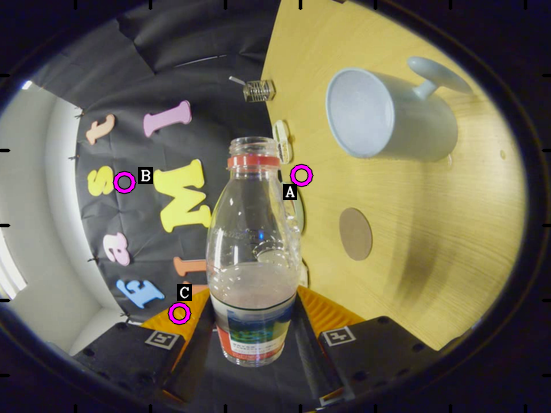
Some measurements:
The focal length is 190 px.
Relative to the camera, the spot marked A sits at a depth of 56.7 centimetres.
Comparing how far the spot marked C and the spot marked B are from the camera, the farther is the spot marked B.
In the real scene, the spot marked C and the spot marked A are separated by 53.3 centimetres, point to point.
